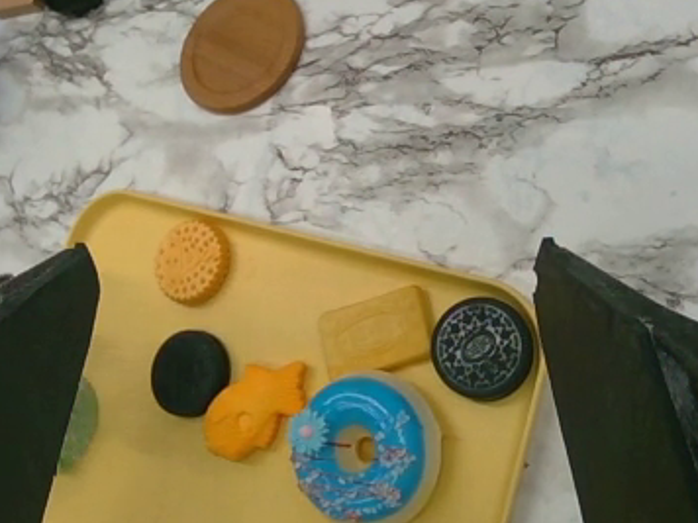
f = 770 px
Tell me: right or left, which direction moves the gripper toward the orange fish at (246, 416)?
left

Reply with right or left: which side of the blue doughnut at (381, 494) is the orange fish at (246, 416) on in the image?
left

